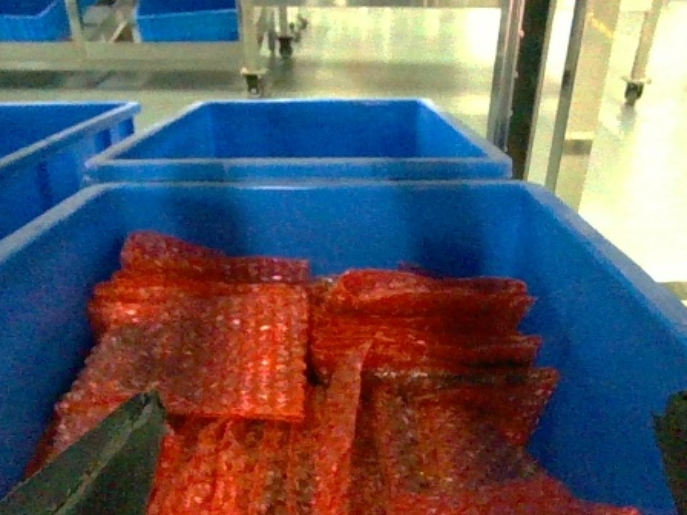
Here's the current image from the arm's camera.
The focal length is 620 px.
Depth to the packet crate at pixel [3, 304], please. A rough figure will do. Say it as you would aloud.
three hundred twenty-two millimetres
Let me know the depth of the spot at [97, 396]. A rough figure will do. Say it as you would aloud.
three hundred thirty-seven millimetres
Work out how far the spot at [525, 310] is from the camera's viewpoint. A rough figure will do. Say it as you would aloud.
four hundred eight millimetres
